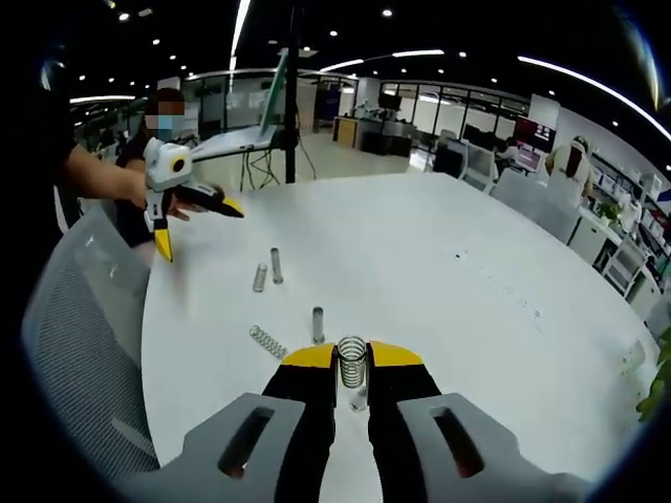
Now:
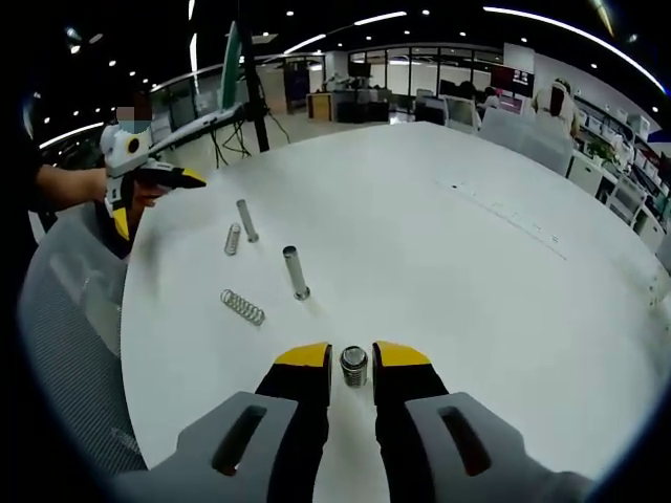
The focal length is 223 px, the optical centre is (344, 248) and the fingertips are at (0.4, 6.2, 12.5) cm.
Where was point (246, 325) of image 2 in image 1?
[269, 357]
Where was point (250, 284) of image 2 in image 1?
[273, 321]
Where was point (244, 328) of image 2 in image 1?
[267, 360]
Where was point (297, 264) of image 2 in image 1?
[320, 322]
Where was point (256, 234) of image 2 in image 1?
[281, 277]
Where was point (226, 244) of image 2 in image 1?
[255, 282]
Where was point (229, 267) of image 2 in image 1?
[255, 303]
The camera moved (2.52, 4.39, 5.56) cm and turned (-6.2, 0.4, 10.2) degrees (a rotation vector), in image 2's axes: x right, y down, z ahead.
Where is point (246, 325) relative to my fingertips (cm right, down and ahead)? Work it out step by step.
Match in image 1: (269, 357)
Lens distortion: too large to triangulate
Depth by eye: about 18.7 cm
Right of the camera: about -9.2 cm
Down from the camera: about 7.3 cm
Offset = (right, down, depth) - fingertips = (-9.2, 7.3, 18.7) - (0.4, 6.2, 12.5) = (-9.6, 1.1, 6.2) cm
Between the fingers? no
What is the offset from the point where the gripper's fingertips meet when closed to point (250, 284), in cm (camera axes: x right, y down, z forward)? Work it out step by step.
Match in image 1: (273, 321)
Lens distortion: too large to triangulate
Depth by eye: about 22.4 cm
Right of the camera: about -10.2 cm
Down from the camera: about 3.9 cm
Offset = (right, down, depth) - fingertips = (-10.2, 3.9, 22.4) - (0.4, 6.2, 12.5) = (-10.6, -2.3, 9.9) cm
Between the fingers? no
